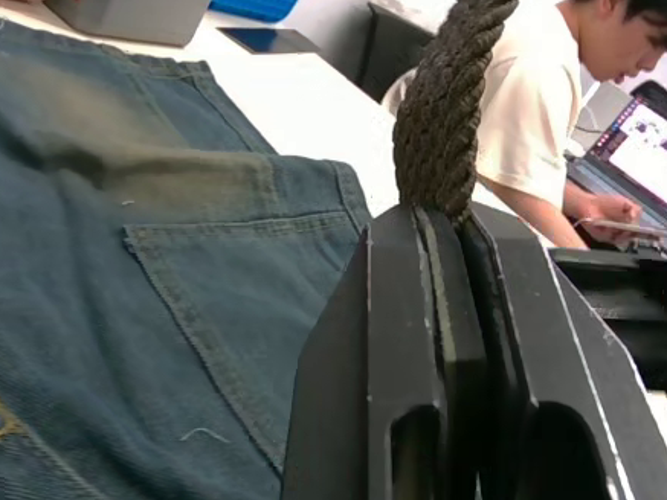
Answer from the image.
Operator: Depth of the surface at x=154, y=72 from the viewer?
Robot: Maybe 17.9in.
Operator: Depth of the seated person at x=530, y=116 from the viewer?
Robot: Maybe 36.6in.
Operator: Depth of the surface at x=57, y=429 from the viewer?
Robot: Maybe 7.8in.
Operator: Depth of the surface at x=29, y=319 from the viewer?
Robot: Maybe 8.9in.
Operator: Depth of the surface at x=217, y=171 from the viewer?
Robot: Maybe 14.8in.
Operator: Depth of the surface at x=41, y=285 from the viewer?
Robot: Maybe 9.5in.
